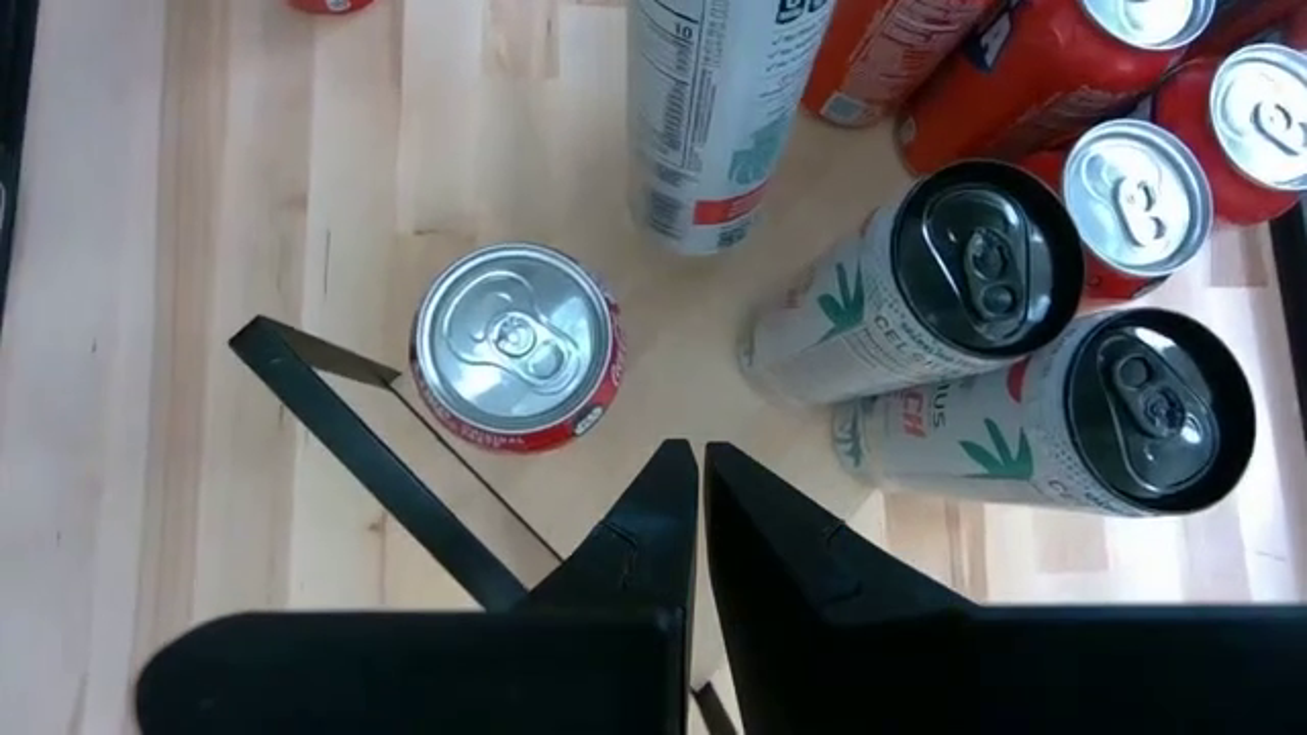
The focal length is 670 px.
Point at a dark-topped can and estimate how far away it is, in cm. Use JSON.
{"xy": [1105, 429], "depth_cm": 17.0}
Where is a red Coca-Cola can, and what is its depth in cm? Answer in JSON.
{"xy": [1228, 103], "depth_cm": 22.8}
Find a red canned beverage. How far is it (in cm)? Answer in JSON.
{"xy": [1065, 58], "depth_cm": 23.9}
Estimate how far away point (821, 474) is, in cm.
31.8
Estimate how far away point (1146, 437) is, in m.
0.17
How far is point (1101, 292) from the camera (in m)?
0.22
